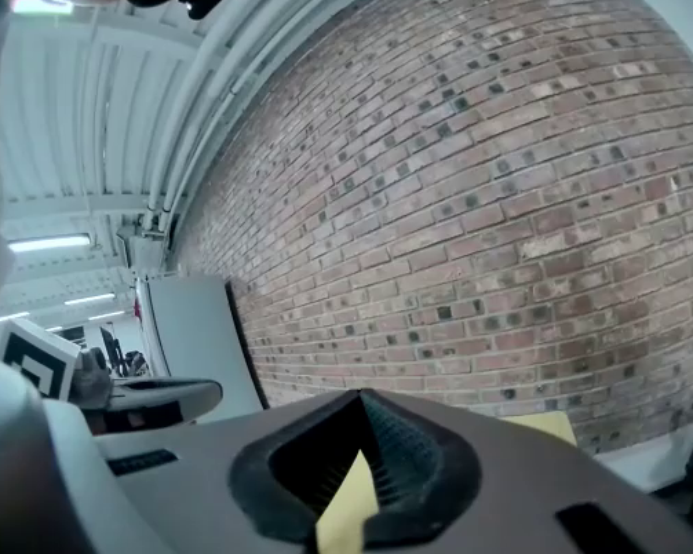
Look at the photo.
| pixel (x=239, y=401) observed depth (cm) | 117.7 |
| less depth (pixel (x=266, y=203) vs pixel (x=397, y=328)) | pixel (x=397, y=328) |
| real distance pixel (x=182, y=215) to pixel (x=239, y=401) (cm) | 230.6 |
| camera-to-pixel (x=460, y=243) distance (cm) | 53.6 |
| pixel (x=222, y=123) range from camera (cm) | 127.2 |
